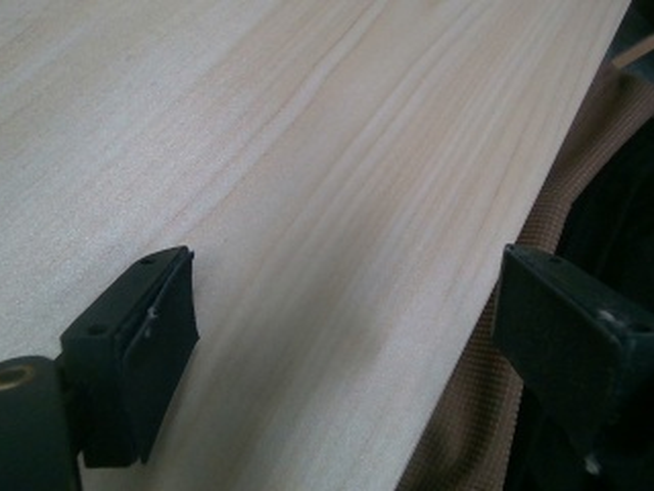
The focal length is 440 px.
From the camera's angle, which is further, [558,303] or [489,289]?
[489,289]

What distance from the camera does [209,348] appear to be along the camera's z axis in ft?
0.345

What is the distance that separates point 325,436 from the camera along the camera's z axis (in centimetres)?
11.1

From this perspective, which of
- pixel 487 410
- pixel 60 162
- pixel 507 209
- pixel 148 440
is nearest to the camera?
pixel 148 440

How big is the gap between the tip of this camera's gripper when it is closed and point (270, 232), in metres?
0.022

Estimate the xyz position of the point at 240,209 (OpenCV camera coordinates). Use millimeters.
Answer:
(-23, -10, 116)

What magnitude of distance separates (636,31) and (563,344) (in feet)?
4.569

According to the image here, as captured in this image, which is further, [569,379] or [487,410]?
[487,410]

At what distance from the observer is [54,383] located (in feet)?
0.185

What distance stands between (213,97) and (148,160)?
0.027 meters

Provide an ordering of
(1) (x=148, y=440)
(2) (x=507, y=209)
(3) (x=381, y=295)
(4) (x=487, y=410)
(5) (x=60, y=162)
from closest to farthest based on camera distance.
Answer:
(1) (x=148, y=440), (5) (x=60, y=162), (3) (x=381, y=295), (2) (x=507, y=209), (4) (x=487, y=410)

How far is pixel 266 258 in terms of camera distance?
116mm

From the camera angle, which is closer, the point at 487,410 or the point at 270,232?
the point at 270,232

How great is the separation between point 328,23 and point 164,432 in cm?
12.8

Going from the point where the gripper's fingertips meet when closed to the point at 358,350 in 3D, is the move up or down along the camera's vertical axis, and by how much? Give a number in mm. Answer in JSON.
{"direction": "down", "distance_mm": 22}

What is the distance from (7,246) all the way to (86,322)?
4.7cm

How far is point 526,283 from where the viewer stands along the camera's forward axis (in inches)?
3.43

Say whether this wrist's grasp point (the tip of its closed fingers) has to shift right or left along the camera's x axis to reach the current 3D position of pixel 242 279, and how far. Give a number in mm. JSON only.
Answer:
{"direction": "left", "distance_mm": 26}

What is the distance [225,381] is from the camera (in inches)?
4.12

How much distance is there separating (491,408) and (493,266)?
82mm

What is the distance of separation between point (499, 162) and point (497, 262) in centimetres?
3.6

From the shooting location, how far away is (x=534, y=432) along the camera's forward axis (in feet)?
0.635

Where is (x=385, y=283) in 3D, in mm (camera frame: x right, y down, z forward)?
(16, 11, 127)

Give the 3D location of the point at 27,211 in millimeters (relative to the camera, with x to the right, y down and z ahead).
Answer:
(-69, -8, 97)

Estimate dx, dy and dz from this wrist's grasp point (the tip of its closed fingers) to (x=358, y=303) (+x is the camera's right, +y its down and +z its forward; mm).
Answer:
(5, 10, 10)

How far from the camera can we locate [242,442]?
103 millimetres

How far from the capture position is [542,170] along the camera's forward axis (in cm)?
16.2
